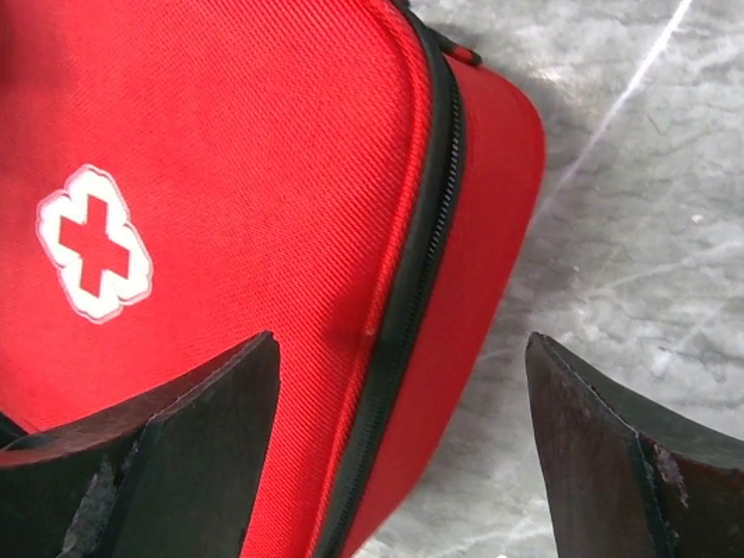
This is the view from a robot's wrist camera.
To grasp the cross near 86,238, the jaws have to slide left.
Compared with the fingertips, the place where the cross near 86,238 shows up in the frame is higher.
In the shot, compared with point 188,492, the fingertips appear higher.
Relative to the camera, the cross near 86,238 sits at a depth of 0.207 meters.
